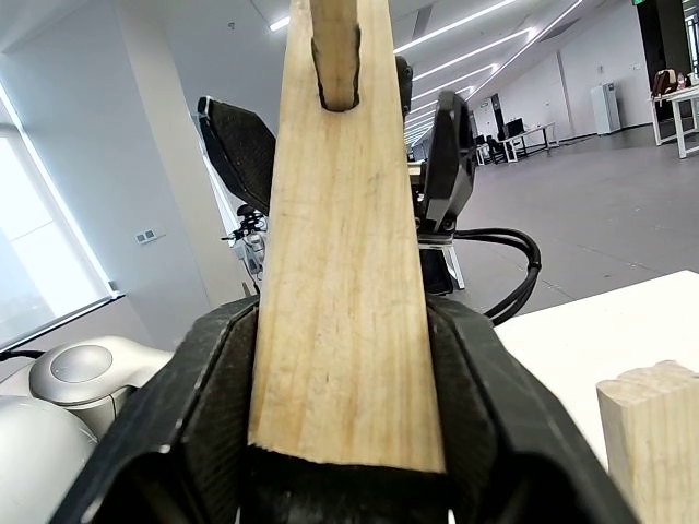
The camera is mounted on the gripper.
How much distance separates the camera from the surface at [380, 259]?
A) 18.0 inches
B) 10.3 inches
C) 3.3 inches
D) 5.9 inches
C)
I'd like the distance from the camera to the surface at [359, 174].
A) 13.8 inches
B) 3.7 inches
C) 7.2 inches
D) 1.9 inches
B)
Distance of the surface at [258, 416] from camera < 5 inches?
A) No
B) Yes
B)
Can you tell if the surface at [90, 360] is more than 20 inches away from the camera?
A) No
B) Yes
A)
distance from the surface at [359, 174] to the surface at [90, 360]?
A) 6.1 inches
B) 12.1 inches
B)
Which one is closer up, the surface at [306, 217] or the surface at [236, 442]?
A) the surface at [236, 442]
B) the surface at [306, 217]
A)
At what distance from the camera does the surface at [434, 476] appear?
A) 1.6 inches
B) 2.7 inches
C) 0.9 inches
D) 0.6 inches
B)
